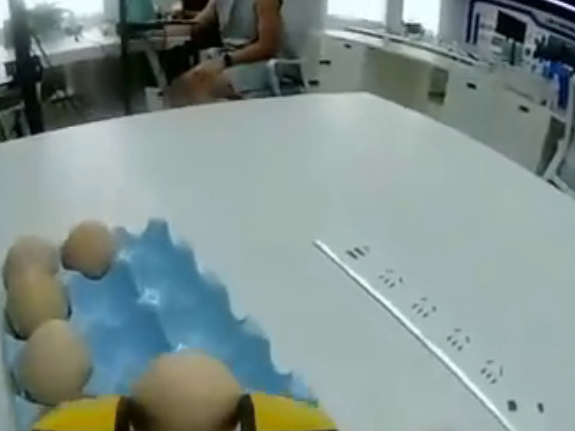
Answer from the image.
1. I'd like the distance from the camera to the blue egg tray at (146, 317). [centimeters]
20.8 centimeters.
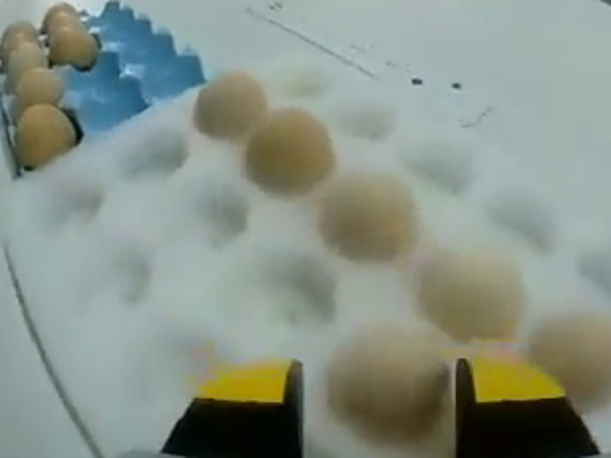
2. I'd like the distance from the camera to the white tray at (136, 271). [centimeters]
16.9 centimeters.
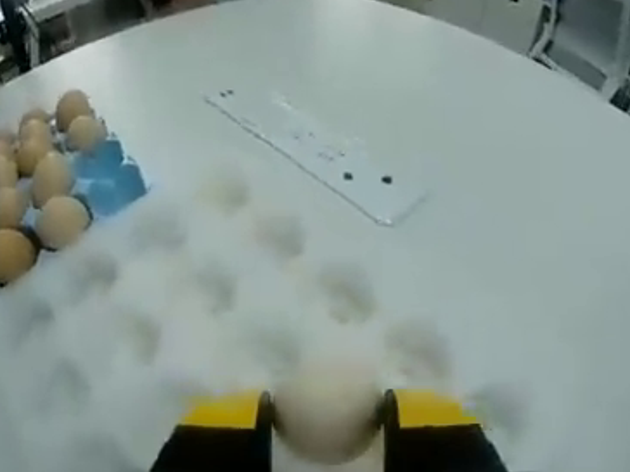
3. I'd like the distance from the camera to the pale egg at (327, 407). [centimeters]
9.9 centimeters.
